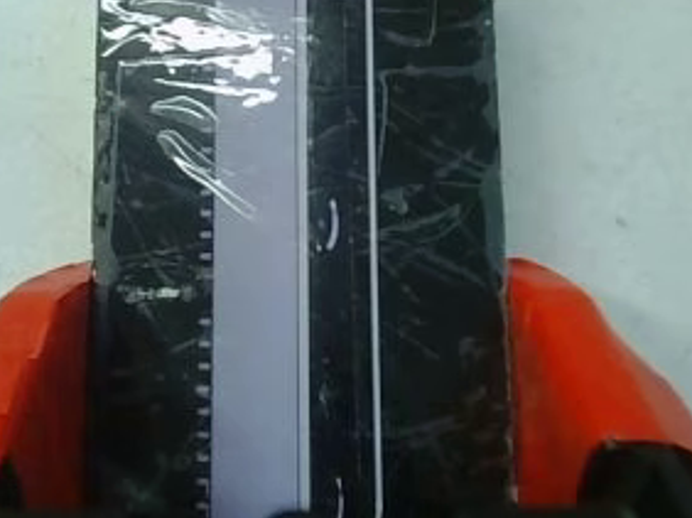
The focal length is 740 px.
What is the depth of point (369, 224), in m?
0.10
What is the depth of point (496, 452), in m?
0.10
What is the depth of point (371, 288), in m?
0.10
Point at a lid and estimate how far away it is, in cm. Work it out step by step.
Location: (293, 177)
Endpoints: (97, 204), (496, 187)
Size in pixels = sqrt((496 - 97)^2 + (204 - 187)^2) = 399 px
True size ≈ 5.7 cm
Depth = focal length * true size / size in pixels = 740 * 5.7 / 399 = 10.6 cm
